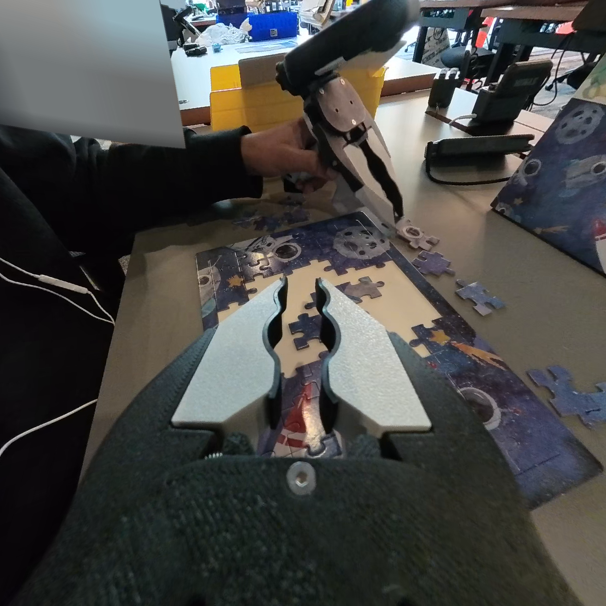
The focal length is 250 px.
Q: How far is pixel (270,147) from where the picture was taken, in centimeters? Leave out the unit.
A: 28.9
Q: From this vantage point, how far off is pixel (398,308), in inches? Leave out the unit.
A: 9.1
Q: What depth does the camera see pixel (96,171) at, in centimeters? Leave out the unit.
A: 29.9
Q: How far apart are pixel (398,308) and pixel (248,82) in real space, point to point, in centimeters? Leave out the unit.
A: 38.3
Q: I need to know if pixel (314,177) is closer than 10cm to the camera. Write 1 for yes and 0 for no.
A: 0
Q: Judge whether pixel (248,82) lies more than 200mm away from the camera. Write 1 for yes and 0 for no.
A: 1
